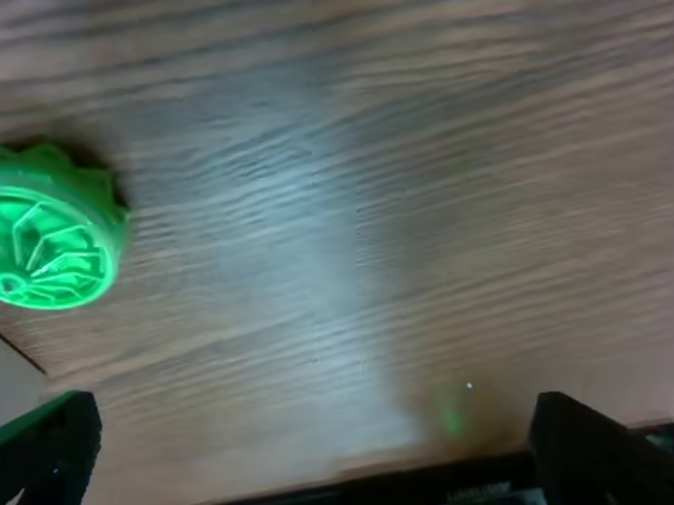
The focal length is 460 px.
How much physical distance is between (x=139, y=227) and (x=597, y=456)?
147 millimetres

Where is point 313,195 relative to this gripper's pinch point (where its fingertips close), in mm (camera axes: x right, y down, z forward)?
(-2, -55, 66)

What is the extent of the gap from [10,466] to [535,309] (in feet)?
0.708

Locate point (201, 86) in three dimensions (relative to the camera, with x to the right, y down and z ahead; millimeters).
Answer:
(-39, -48, 129)

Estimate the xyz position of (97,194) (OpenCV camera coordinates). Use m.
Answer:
(-0.074, -0.018, 0.135)

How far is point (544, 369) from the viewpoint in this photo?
26.7 centimetres

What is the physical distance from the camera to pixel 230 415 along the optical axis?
0.847 ft

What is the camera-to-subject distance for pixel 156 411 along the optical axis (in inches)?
9.68

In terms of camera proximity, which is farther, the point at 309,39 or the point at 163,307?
the point at 163,307

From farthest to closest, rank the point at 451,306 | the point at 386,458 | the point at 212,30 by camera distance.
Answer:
the point at 386,458, the point at 451,306, the point at 212,30

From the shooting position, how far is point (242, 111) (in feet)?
0.446

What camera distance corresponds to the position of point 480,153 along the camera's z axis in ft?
0.521

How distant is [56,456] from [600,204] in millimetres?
193

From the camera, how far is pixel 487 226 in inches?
7.21

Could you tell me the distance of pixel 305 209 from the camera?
165mm

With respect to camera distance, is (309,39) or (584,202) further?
(584,202)

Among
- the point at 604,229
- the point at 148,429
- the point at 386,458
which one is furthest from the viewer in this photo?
the point at 386,458

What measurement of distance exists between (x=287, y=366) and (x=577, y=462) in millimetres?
166

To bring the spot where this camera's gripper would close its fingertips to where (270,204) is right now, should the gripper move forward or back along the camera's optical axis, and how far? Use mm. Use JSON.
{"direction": "forward", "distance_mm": 66}

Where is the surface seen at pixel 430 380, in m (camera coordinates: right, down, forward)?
(0.052, 0.072, 0.260)

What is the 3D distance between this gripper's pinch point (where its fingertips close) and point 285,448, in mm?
223

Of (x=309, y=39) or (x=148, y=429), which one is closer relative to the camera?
(x=309, y=39)

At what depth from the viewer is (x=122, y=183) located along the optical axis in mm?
146

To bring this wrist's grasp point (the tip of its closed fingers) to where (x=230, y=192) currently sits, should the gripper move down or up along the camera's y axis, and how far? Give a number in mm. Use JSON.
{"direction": "up", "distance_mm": 55}

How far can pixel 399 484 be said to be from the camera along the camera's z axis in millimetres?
338

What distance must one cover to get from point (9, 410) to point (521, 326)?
237 millimetres

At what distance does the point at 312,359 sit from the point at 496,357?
100 mm
